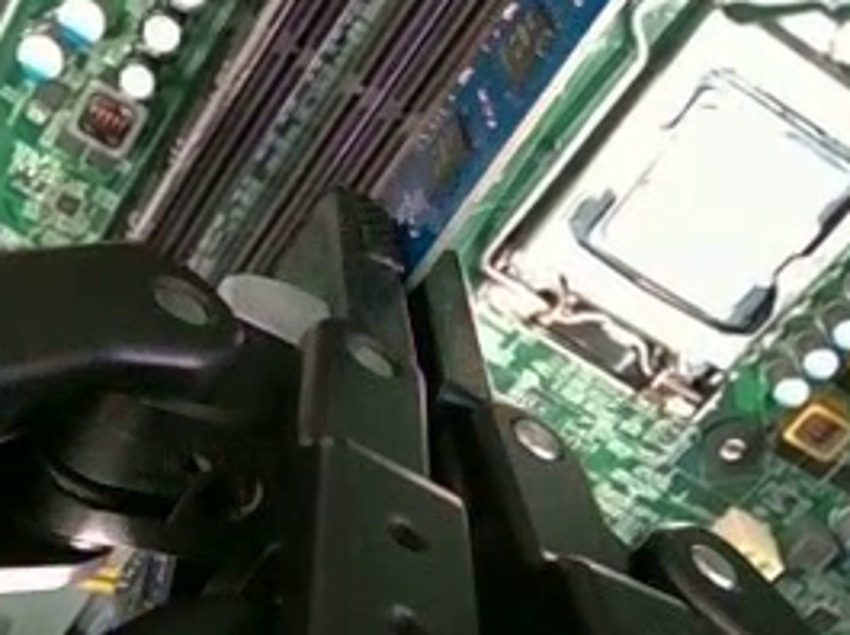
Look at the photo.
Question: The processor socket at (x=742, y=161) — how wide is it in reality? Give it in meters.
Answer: 0.066 meters

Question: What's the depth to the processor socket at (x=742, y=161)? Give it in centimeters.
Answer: 21.1 centimeters

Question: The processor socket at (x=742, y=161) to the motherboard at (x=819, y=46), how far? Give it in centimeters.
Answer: 2.1 centimeters

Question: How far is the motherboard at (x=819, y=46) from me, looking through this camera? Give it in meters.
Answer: 0.203 meters

